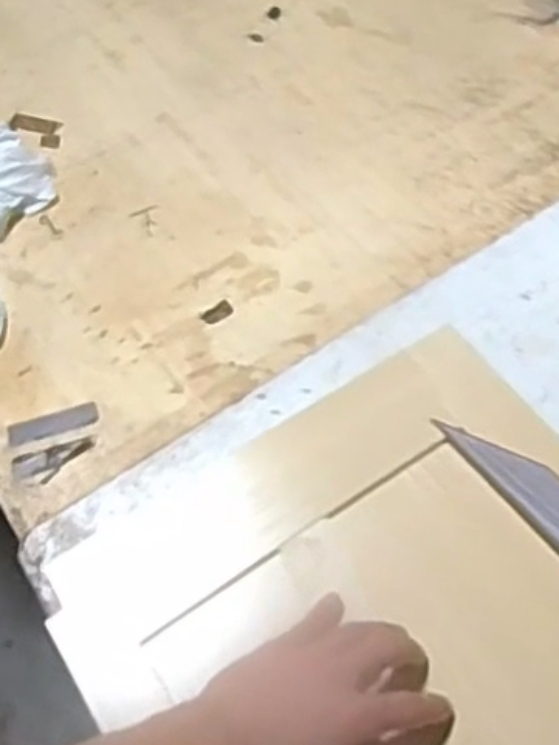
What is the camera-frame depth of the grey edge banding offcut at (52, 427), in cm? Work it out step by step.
Edge pixels: (7, 438), (98, 412)
Actual size across the view ~ 8.2 cm
Size in pixels = sqrt((98 - 7)**2 + (438 - 412)**2) = 95 px
Focal length ~ 920 px
Depth = focal length * actual size / size in pixels = 920 * 8.2 / 95 = 79.4 cm
